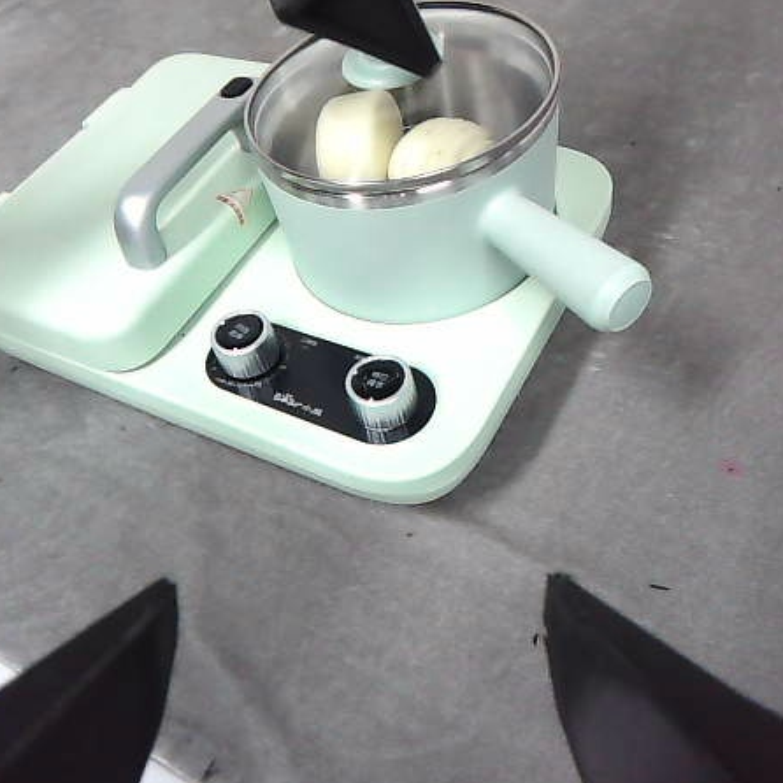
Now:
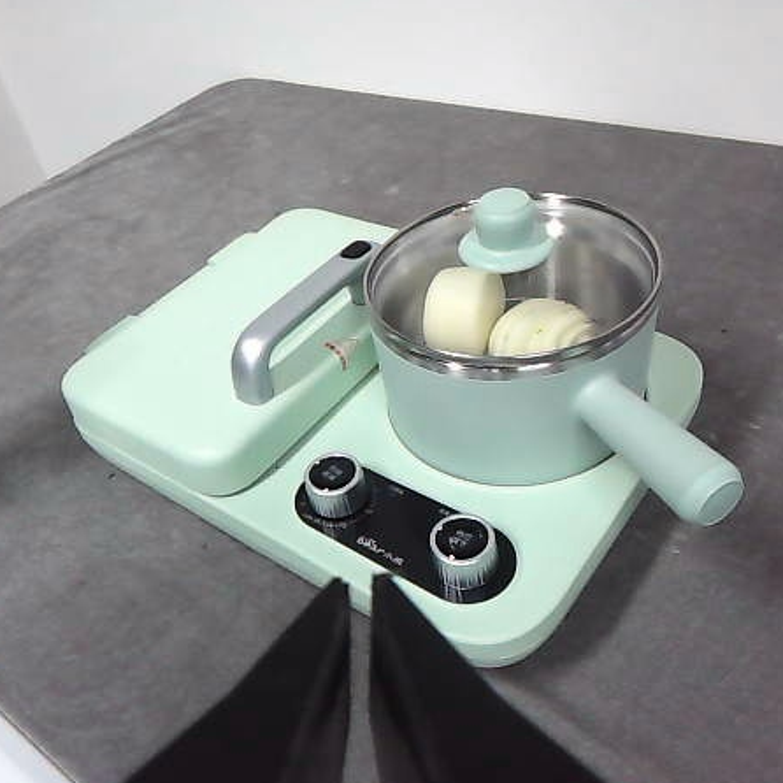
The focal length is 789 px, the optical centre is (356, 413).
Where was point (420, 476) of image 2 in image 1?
[331, 325]
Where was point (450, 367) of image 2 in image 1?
[349, 199]
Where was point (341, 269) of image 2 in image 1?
[222, 110]
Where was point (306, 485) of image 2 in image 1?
[214, 348]
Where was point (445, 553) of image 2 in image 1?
[363, 397]
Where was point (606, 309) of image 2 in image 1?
[506, 125]
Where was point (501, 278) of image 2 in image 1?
[393, 98]
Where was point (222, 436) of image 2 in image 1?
[117, 306]
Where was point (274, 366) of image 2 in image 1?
[164, 225]
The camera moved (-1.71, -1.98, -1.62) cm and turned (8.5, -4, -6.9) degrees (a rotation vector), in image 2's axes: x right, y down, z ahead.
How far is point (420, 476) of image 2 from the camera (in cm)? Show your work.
In image 1: (331, 325)
Lens distortion: small
Without the rotation = (331, 325) rotated by (-8.5, 4, 6.9) degrees = (390, 443)
Parallax in y = 443 − 476 = -33 px
Pixels from centre = 443 − 413 = 30 px
Depth = (focal length × move down − pixels from centre × move ahead) ÷ parallax = (789 × (-1.98) − 30 × (-1.62)) ÷ (-33) = (-1562.22 − (-48.6)) ÷ (-33) = -1513.62 ÷ (-33) = 45.9 cm
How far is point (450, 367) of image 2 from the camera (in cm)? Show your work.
In image 1: (349, 199)
Lens distortion: small
Without the rotation = (349, 199) rotated by (-8.5, 4, 6.9) degrees = (422, 324)
Parallax in y = 324 − 367 = -43 px
Pixels from centre = 324 − 413 = -89 px
Depth = (focal length × move down − pixels from centre × move ahead) ÷ parallax = (789 × (-1.98) − (-89) × (-1.62)) ÷ (-43) = (-1562.22 − 144.18) ÷ (-43) = -1706.4 ÷ (-43) = 39.7 cm
